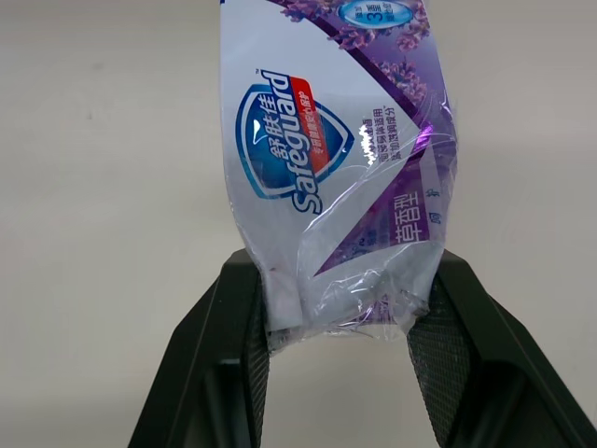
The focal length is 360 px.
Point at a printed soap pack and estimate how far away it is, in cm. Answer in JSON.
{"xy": [339, 133], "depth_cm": 8.8}
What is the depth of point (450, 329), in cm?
6.7
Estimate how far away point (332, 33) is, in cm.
9.9
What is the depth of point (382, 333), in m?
0.080
